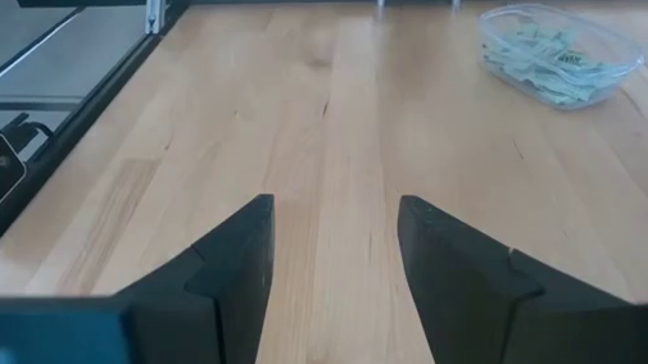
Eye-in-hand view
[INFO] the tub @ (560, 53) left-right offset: Right 244 mm.
